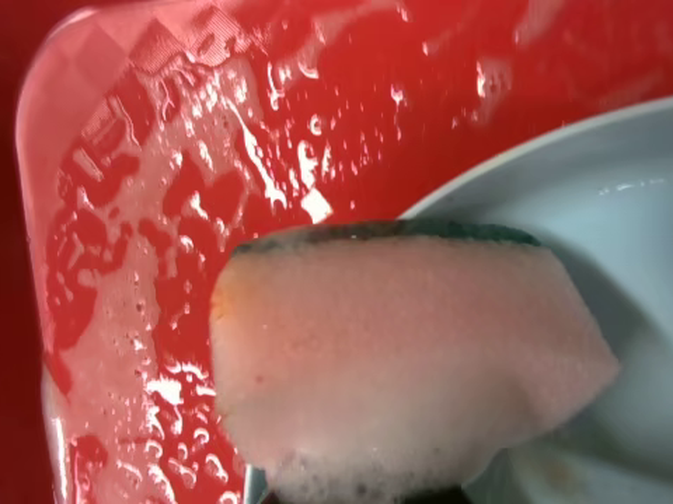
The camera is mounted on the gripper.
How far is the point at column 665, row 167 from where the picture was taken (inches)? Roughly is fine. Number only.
3
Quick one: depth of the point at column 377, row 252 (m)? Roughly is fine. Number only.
0.08
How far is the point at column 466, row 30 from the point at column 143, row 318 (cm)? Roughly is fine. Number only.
11
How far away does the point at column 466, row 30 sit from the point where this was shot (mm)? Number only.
91
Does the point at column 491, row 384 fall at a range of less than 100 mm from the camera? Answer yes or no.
Yes
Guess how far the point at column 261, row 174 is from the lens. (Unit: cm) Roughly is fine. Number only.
11
